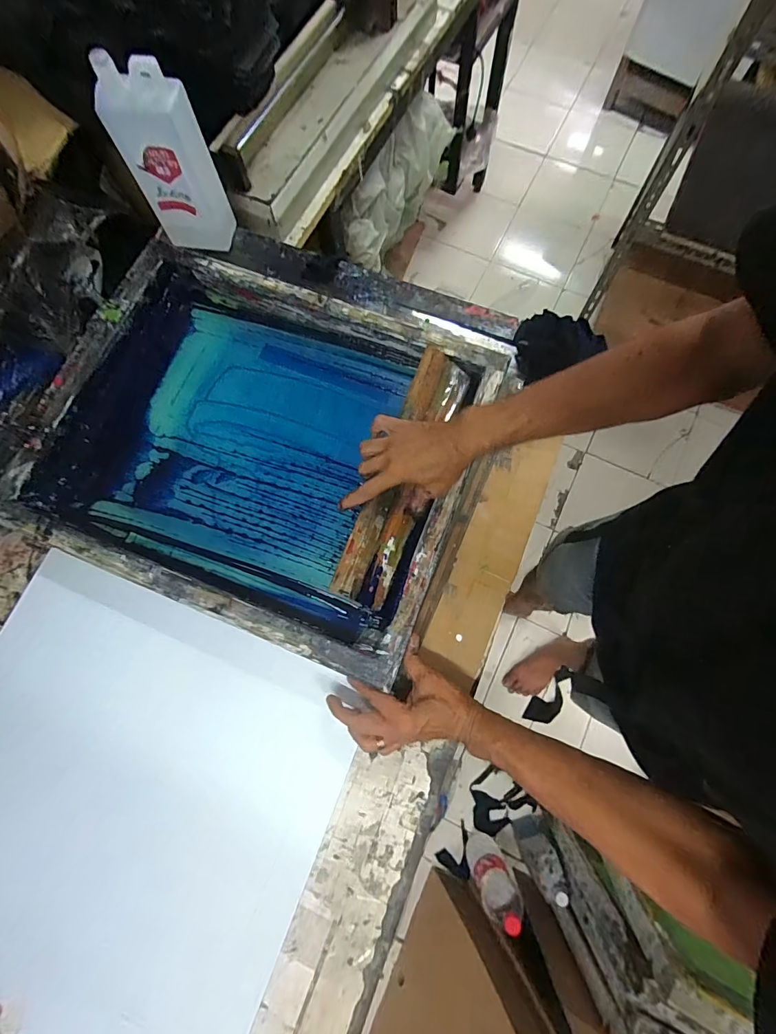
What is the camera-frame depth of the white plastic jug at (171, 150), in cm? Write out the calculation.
Edges: (102, 49), (204, 250)
Actual size across the line of sight ~ 30.5 cm
Size in pixels = sqrt((204 - 102)**2 + (250 - 49)**2) = 225 px
Focal length ~ 420 px
Distance from the camera = focal length * actual size / size in pixels = 420 * 30.5 / 225 = 56.9 cm
